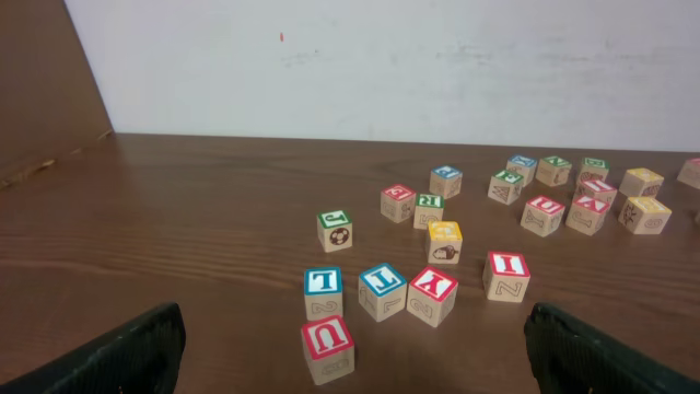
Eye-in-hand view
1. If you trim the photo inward from its right edge, which gets cut off first, the cube located at (326,339) or the block located at (433,285)?
the block
2. If the gripper were lined up over the cube located at (326,339) but meant to reach the block located at (433,285), which way should it shift in the image, left or right?
right
